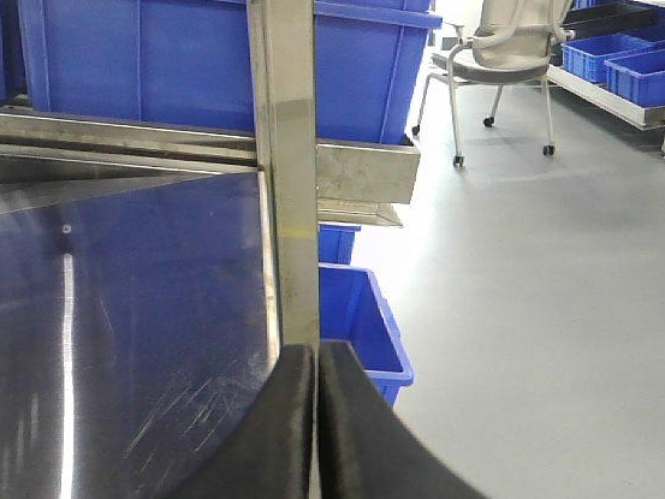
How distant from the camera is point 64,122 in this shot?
638mm

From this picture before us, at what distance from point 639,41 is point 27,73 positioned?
3355 millimetres

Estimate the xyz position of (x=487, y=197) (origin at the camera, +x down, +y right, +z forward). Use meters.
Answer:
(-0.216, 0.643, 2.504)

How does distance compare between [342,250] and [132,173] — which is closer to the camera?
[132,173]

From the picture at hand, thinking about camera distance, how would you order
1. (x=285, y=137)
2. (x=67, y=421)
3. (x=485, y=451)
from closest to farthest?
(x=67, y=421)
(x=285, y=137)
(x=485, y=451)

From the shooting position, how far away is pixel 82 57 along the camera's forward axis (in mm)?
658

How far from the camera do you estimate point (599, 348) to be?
5.426 ft

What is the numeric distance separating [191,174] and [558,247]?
177.6 cm

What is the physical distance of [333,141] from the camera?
2.354 ft

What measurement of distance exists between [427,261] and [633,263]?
26.43 inches

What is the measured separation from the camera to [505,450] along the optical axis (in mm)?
1349

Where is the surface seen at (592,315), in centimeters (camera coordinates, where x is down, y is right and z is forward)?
(19.3, 75.7, 178.7)

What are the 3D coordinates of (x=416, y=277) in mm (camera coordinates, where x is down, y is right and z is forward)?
(91, 276, 1972)

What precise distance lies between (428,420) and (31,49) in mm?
1140

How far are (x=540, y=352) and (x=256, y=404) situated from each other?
166.4cm

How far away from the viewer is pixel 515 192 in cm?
255.0

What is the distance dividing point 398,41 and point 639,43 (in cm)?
309.2

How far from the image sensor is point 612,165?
2798mm

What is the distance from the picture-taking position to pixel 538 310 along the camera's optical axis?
5.930 ft

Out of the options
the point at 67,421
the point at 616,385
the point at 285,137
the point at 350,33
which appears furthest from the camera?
the point at 616,385

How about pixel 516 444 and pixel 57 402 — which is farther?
pixel 516 444

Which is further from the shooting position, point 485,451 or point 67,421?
point 485,451

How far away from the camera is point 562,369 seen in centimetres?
157.7
